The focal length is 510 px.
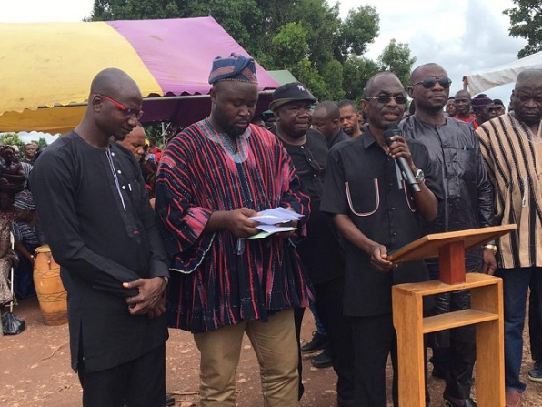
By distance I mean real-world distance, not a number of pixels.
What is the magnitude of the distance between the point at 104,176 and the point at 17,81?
3.41m

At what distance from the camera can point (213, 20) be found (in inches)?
285

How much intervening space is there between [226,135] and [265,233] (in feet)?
1.98

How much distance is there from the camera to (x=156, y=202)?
2555mm

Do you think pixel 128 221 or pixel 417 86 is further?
pixel 417 86

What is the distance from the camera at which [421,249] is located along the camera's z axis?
223cm

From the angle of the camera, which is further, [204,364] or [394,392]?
[394,392]

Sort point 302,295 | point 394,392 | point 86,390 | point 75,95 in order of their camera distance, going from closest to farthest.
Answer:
point 86,390 → point 302,295 → point 394,392 → point 75,95

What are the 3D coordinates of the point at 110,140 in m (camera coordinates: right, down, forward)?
(-0.80, -0.31, 2.55)

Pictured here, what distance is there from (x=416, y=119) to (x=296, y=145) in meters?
0.84

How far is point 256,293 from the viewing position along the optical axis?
2.53 meters

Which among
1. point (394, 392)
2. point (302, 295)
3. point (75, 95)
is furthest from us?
point (75, 95)

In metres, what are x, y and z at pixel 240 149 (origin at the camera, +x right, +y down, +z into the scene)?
(-0.16, -0.28, 2.65)

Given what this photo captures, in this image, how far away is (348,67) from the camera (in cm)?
2395

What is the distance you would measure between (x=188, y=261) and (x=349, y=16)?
2565cm

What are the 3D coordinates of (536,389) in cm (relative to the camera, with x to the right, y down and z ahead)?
(193, 135, 370)

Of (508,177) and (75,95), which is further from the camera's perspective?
(75,95)

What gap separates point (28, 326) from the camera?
19.8 feet

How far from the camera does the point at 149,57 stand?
5828 mm

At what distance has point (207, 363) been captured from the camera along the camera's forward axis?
2.54m

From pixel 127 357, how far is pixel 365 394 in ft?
4.22

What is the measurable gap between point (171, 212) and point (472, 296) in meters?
1.57

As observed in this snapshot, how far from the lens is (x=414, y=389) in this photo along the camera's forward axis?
2.33 meters
